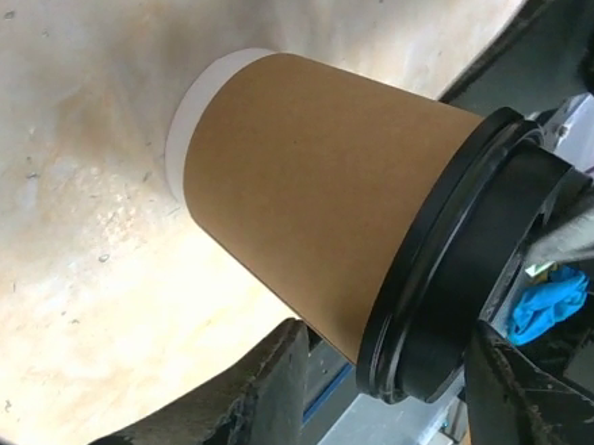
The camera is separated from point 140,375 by 23.2 cm.
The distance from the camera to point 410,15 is 25.7 cm.
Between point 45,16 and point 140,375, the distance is 13.8 cm.
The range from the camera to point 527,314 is 85.0 cm.
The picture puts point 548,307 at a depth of 85.3 cm.
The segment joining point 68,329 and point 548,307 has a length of 81.0 cm.
